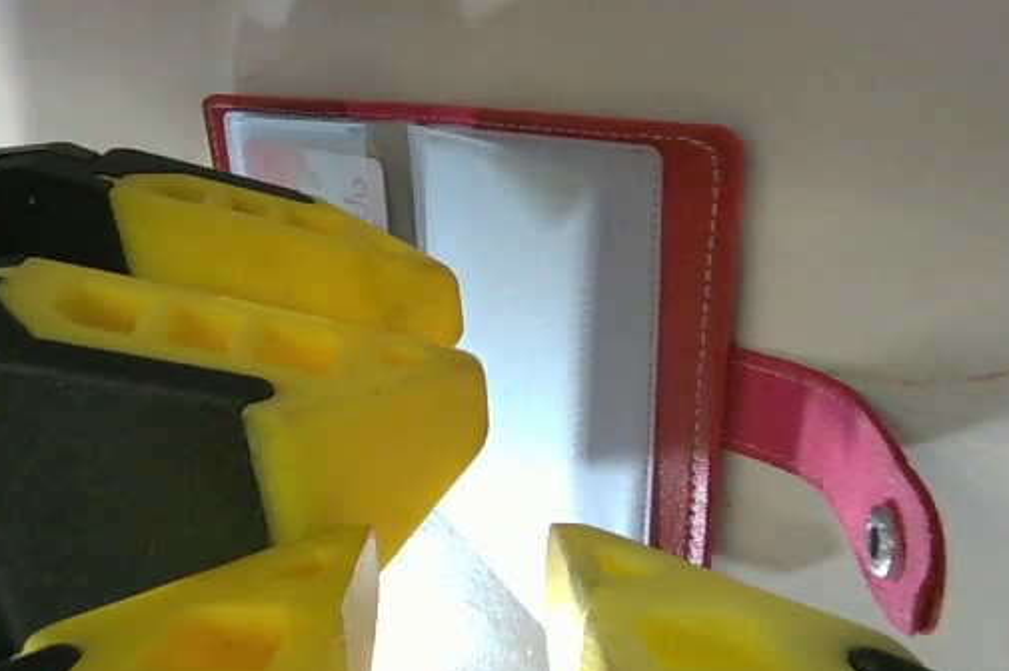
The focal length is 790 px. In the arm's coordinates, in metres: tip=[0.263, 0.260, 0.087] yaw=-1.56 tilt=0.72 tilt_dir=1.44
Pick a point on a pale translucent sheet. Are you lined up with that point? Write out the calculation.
Pale translucent sheet: pixel (486, 606)
Going straight down, the gripper lands at: (701, 373)
Error right in the picture ~ -0.055 m
Error up in the picture ~ -0.096 m
Picture right, in the arm's axes = (cos(yaw), sin(yaw)) = (cos(-1.56), sin(-1.56)) = (0.011, -1.000)
Picture up, in the arm's axes = (-sin(yaw), cos(yaw)) = (1.000, 0.011)
Move = error right * picture right + error up * picture up = -0.055 * (0.011, -1.000) + (-0.096) * (1.000, 0.011) = (-0.097, 0.054) m
Target = tip + move = (0.263, 0.260) + (-0.097, 0.054) = (0.166, 0.314) m
Distance to move = sqrt((-0.097)**2 + 0.054**2) = 0.111 m
Lined up (within 0.02 m)? 0.111 >= 0.02, so no
